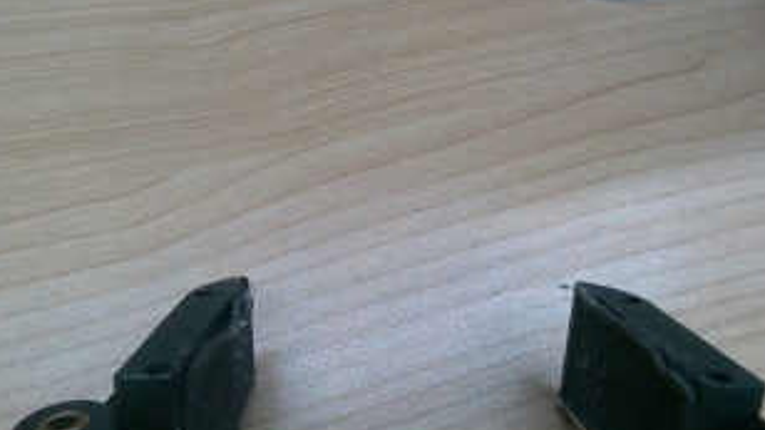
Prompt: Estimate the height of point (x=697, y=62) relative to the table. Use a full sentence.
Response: Relative to the table, the height of point (x=697, y=62) is 0.000 m.

